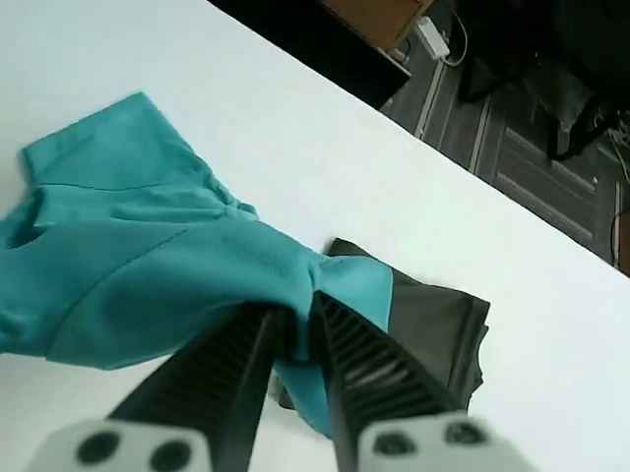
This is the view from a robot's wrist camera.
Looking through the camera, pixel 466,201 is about 0.51 m away.
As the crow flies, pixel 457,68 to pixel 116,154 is 1.71 m.
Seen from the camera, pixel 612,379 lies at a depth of 0.50 m.
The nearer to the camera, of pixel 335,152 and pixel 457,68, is pixel 335,152.
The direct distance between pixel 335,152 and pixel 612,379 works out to 0.40 m.
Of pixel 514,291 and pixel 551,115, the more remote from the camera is pixel 551,115.
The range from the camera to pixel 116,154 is 0.37 m.
